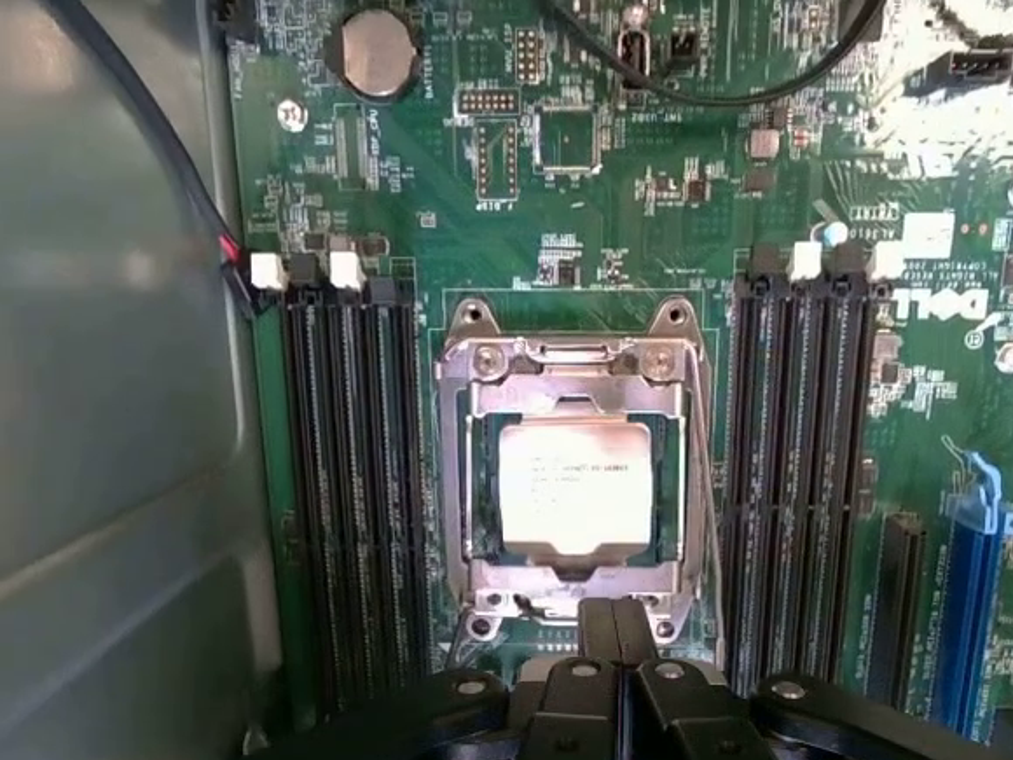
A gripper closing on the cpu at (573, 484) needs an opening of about 4.3cm.
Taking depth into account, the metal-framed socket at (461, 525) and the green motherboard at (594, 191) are 10.1cm apart.
